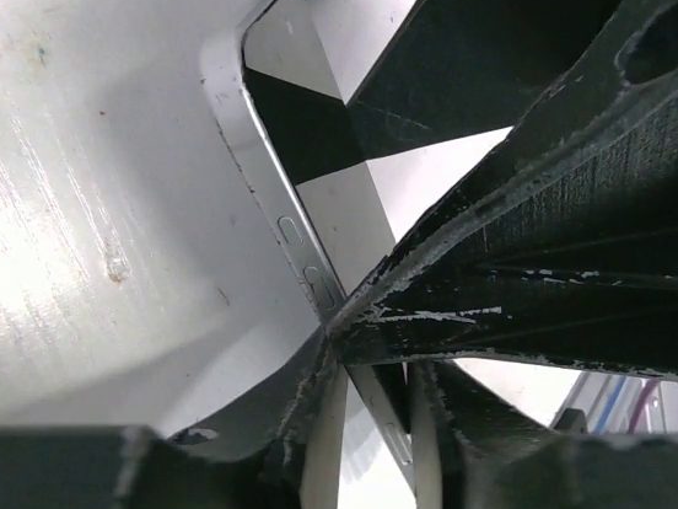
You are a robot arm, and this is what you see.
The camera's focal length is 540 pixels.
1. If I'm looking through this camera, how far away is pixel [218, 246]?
155 mm
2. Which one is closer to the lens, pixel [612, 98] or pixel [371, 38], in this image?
pixel [612, 98]
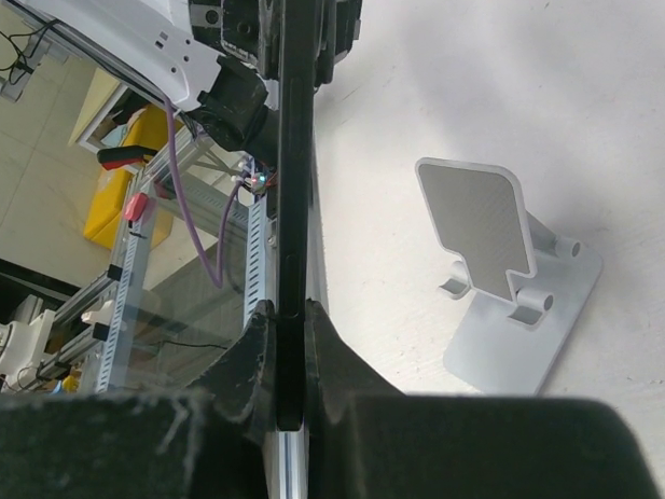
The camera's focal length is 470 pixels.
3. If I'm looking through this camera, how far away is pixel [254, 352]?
95 mm
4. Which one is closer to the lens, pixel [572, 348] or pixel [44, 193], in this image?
pixel [572, 348]
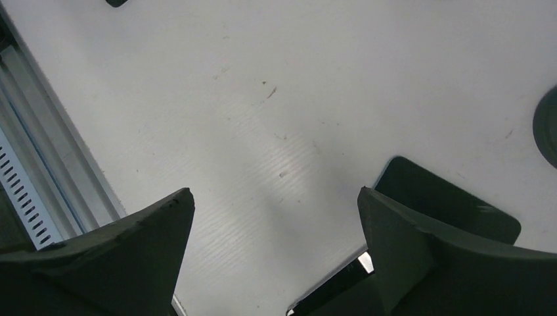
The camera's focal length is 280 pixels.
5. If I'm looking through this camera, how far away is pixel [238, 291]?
329 mm
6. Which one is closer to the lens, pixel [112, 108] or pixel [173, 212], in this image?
pixel [173, 212]
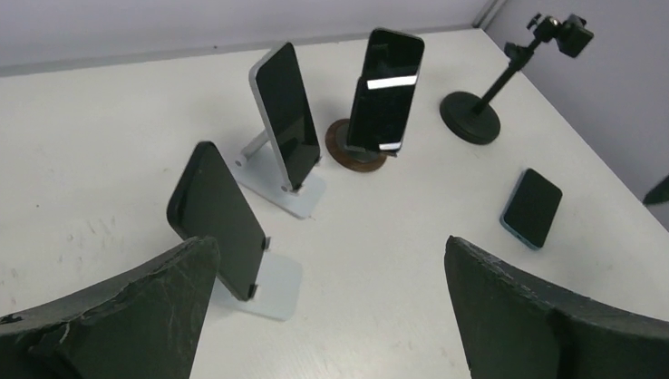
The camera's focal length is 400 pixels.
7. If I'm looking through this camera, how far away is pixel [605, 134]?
774 mm
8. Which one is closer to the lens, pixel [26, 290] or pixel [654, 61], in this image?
pixel [26, 290]
